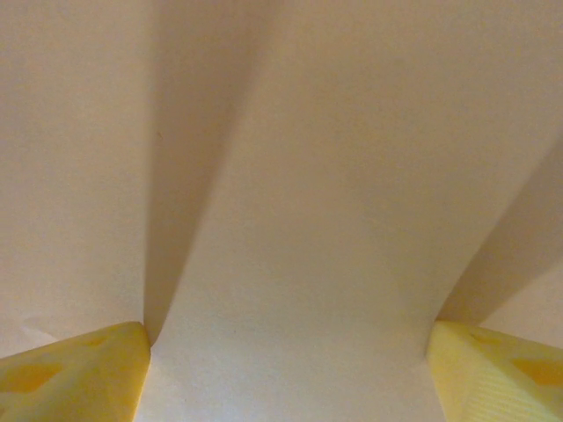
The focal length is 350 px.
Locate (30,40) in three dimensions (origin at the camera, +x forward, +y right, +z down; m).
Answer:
(0.072, -0.053, -0.036)

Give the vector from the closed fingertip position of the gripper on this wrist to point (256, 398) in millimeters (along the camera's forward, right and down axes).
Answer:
(9, -9, 21)

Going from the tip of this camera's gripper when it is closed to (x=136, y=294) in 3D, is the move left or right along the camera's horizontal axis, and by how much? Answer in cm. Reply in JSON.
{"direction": "left", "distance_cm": 4.0}

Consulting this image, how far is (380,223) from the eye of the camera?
0.272 ft

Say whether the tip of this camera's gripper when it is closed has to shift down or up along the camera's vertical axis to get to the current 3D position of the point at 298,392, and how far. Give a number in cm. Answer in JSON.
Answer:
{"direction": "down", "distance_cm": 1.9}

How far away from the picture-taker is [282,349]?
0.096 metres

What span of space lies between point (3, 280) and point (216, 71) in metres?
0.080

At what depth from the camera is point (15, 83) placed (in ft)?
0.246

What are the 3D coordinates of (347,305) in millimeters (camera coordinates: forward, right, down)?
(91, 17, 25)

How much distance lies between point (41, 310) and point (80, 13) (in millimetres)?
77

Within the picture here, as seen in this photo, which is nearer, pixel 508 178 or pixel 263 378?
pixel 508 178

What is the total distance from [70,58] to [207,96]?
3.0cm

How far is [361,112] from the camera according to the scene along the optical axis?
75 mm

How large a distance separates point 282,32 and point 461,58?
0.037m

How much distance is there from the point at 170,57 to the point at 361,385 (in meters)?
0.099

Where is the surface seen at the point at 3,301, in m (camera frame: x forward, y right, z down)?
(0.094, -0.076, 0.025)

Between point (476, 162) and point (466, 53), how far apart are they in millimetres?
23

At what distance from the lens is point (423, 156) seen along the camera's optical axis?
7.7cm

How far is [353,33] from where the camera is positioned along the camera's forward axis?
7.0 centimetres

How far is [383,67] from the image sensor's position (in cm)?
7.2

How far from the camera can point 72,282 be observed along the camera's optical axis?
3.59 inches

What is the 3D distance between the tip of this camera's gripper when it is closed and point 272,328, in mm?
5

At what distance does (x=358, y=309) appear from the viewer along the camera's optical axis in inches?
3.58

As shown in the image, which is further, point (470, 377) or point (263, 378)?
point (263, 378)
